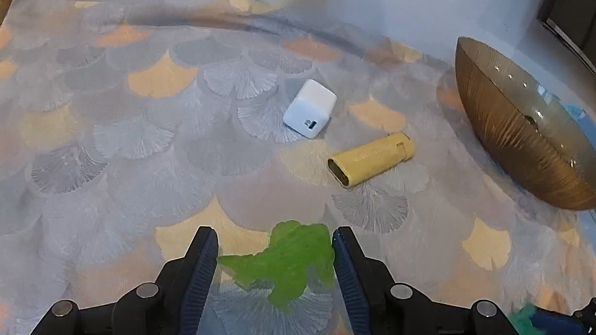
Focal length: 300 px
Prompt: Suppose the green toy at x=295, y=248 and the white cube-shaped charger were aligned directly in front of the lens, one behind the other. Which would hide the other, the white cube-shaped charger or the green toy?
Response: The green toy.

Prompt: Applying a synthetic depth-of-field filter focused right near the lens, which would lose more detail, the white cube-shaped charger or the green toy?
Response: The white cube-shaped charger.

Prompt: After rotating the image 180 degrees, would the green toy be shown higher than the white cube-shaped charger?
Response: Yes.

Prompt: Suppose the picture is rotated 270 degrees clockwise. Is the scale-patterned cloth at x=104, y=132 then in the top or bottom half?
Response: Bottom.

